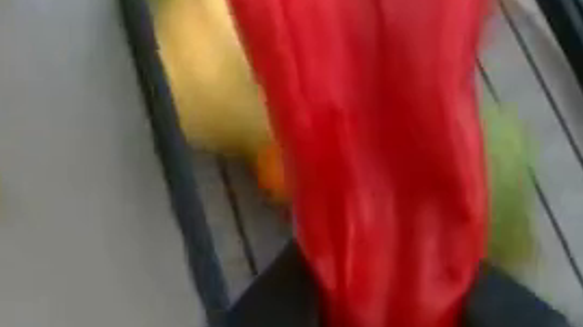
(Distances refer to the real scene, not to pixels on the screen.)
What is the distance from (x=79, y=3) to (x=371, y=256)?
0.320 metres

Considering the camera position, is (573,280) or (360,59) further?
(573,280)

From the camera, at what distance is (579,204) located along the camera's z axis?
40.6cm

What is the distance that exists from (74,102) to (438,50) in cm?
28.0

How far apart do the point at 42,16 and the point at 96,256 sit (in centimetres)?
13.1

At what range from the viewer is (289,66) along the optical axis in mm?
82

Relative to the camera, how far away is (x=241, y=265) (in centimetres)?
31.5

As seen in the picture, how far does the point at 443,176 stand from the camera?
80mm

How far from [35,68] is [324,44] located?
0.931 ft

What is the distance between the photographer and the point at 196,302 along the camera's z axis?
0.996 feet

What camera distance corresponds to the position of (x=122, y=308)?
0.292m

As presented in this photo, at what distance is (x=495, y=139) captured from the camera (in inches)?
11.88

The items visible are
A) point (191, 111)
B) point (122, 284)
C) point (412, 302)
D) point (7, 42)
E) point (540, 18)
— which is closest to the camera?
point (412, 302)

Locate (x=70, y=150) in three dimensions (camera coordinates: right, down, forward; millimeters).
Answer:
(-101, -6, 319)

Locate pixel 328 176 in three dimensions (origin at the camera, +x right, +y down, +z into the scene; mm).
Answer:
(4, 1, 81)

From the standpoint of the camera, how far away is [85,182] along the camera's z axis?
31.4 centimetres

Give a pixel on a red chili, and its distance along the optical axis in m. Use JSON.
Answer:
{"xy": [347, 55], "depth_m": 0.081}

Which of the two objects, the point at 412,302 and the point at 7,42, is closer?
the point at 412,302
